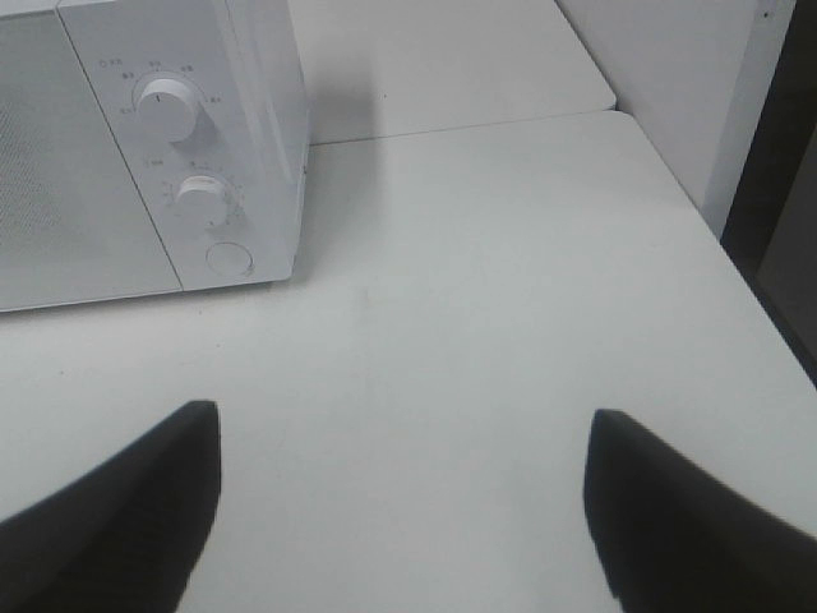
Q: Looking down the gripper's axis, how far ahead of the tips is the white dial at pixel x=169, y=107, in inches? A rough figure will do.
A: The white dial at pixel x=169, y=107: 13 inches.
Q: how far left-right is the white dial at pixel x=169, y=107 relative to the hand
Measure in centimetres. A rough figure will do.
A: Just about 15 centimetres to the left.
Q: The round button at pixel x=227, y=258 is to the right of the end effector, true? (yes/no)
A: No
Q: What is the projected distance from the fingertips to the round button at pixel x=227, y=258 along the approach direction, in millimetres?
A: 387 millimetres more.
